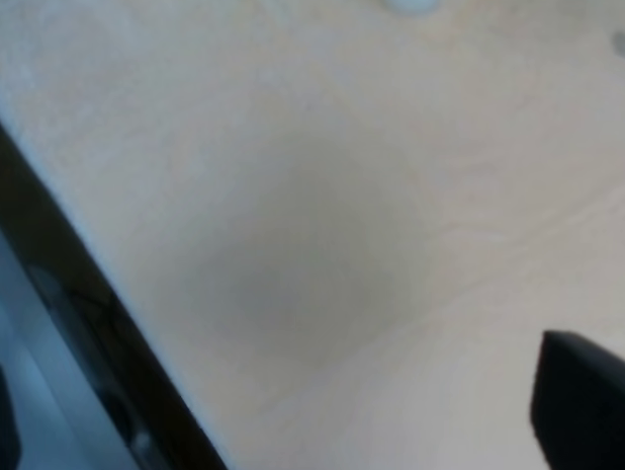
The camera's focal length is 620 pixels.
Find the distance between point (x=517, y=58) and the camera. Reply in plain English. The distance from the camera to point (x=517, y=58) comes out to 45.3 cm.
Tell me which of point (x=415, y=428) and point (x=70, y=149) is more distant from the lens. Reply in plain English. Between point (x=415, y=428) and point (x=70, y=149), the greater distance from the camera belongs to point (x=70, y=149).
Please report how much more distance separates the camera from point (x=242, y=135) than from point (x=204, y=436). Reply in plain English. The range offset of point (x=242, y=135) beyond point (x=204, y=436) is 8.3 cm.
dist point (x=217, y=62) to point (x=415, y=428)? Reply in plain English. Point (x=415, y=428) lies at a distance from point (x=217, y=62) of about 28.3 cm.
